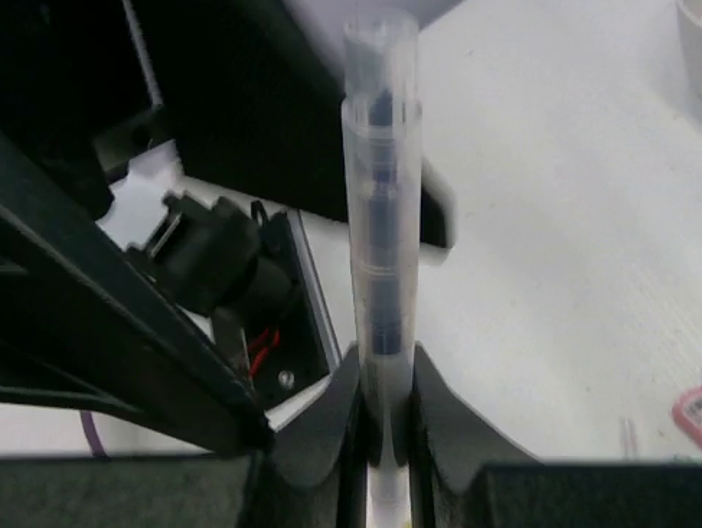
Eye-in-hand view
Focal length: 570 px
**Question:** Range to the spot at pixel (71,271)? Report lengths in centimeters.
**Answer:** 8.5 cm

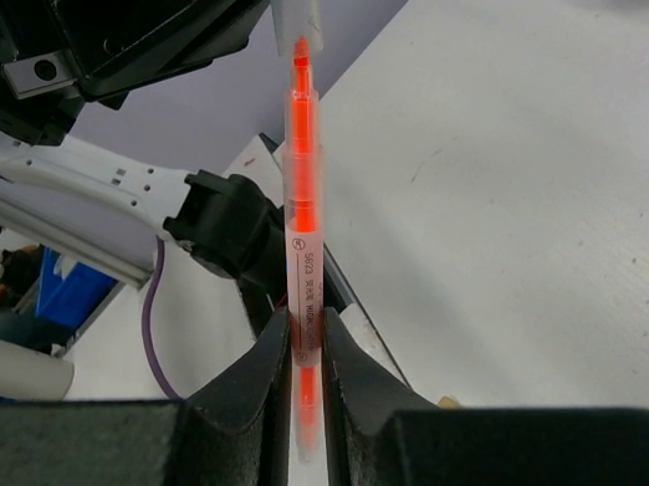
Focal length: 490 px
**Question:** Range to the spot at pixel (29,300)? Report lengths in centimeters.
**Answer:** 136.9 cm

